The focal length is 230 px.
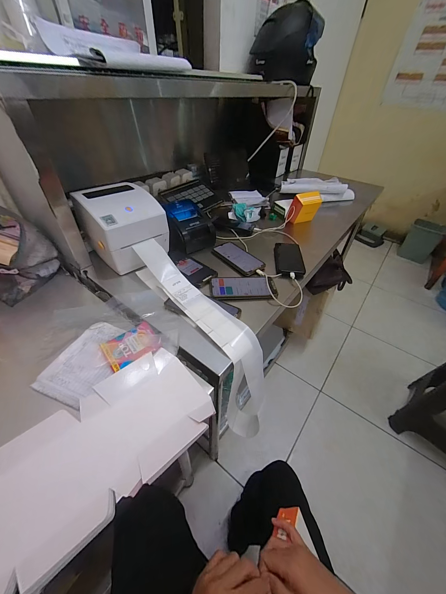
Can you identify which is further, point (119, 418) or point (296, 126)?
point (296, 126)

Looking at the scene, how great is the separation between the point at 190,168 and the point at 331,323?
1336 mm

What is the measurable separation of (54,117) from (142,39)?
0.438 m

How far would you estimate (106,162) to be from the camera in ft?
3.729

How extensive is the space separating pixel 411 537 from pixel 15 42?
1.793 meters

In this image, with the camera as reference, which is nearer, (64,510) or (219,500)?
(64,510)

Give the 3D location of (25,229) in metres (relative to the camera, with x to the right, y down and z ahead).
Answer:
(-0.484, -0.166, 0.576)

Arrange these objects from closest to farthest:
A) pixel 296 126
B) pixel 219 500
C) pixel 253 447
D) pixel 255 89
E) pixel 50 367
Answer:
pixel 50 367 < pixel 219 500 < pixel 253 447 < pixel 255 89 < pixel 296 126

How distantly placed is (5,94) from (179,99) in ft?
3.065

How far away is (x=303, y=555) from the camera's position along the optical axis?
0.319 m

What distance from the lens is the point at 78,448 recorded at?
35.7cm

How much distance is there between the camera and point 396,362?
1.401 metres

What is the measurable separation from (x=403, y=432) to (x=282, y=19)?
1.950m

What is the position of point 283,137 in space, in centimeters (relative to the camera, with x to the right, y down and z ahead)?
(32.6, -85.9, 125.7)

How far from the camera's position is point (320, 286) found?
1.080 meters

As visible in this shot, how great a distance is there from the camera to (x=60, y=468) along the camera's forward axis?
1.110 feet

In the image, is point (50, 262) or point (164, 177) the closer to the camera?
point (50, 262)

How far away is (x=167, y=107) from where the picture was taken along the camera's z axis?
44.11 inches

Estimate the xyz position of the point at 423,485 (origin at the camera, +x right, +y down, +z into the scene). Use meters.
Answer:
(0.797, 0.751, 0.930)

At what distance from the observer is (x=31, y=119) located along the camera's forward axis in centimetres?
44.1

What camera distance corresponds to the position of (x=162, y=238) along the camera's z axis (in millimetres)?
657

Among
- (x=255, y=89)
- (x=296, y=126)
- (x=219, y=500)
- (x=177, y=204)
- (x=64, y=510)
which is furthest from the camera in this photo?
(x=296, y=126)

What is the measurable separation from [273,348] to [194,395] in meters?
0.972
